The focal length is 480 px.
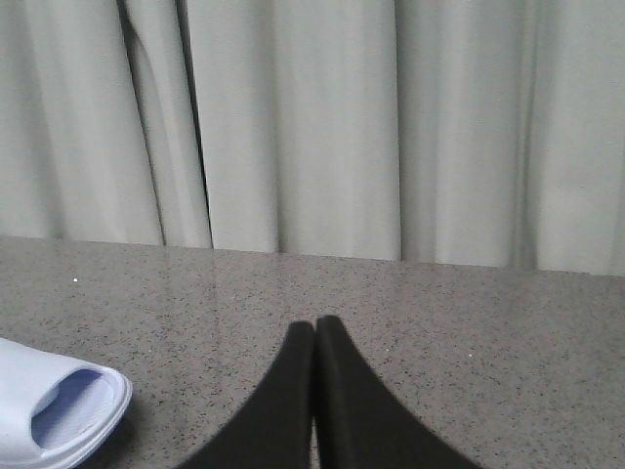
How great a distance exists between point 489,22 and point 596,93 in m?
0.138

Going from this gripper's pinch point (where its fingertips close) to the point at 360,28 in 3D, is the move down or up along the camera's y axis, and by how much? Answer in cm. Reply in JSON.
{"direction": "up", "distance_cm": 25.3}

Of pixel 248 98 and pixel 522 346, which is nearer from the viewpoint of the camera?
pixel 522 346

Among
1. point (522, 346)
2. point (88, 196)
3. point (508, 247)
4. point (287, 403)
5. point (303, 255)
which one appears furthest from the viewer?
point (88, 196)

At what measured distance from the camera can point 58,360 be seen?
0.358 metres

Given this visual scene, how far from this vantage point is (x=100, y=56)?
620mm

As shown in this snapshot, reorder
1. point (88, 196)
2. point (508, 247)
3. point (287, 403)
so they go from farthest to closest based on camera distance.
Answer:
1. point (88, 196)
2. point (508, 247)
3. point (287, 403)

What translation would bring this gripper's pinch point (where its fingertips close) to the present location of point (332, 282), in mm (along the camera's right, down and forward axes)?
(19, 38, 453)

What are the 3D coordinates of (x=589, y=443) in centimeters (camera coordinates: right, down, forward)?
(18.9, 15.1, 33.3)

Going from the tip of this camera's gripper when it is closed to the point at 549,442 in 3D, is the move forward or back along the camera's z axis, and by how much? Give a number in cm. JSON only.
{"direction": "forward", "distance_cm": 21.8}

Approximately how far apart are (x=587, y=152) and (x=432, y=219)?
188 millimetres

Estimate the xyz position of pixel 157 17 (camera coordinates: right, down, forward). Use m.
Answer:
(-0.191, -0.250, 0.581)

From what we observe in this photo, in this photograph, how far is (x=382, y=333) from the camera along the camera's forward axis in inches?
18.35

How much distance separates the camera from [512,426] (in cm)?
34.9

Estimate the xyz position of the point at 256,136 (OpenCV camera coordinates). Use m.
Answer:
(-0.076, -0.113, 0.611)

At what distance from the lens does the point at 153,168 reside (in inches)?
26.40

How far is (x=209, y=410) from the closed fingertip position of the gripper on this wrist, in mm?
287

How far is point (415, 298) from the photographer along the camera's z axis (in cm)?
53.3

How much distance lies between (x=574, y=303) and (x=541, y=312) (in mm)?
47

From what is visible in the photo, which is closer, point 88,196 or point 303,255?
point 303,255

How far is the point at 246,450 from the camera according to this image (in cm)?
6.6

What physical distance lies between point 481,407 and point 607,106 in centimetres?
36.3

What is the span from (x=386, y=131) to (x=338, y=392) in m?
0.526

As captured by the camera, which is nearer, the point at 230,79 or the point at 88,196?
the point at 230,79

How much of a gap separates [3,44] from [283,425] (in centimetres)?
77.1

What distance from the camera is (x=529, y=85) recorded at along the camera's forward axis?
0.554 m

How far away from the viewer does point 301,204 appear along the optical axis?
65.4cm
